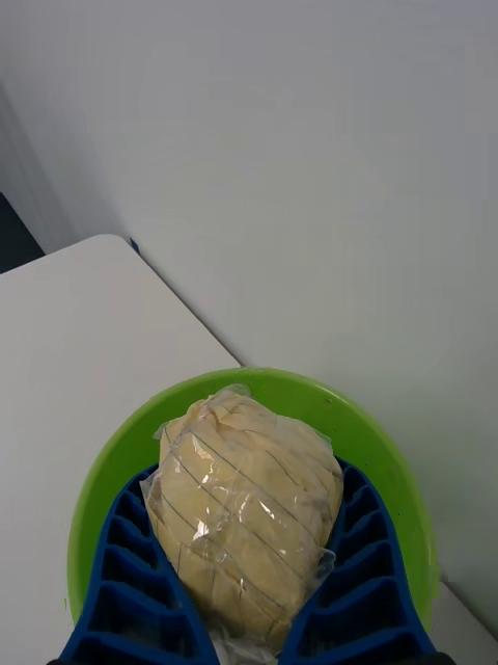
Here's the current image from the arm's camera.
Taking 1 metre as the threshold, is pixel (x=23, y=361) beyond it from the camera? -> nope
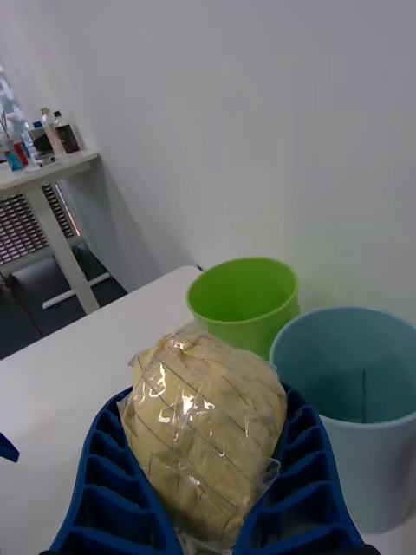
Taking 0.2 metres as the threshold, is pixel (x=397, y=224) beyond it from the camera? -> yep
